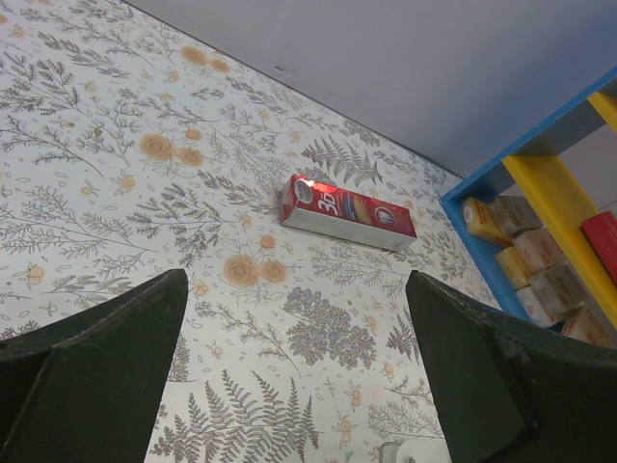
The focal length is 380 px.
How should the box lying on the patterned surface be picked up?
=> Grip it gently across its narrow sides
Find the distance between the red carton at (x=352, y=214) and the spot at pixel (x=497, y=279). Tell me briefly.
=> That's roughly 0.32 meters.
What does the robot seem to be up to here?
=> Probably moving boxes to or from a shelf
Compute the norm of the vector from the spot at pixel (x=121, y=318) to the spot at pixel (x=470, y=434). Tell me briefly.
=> Straight line: 0.09 meters.
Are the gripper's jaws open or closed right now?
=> The gripper is open, with a wide gap between its two black fingers.
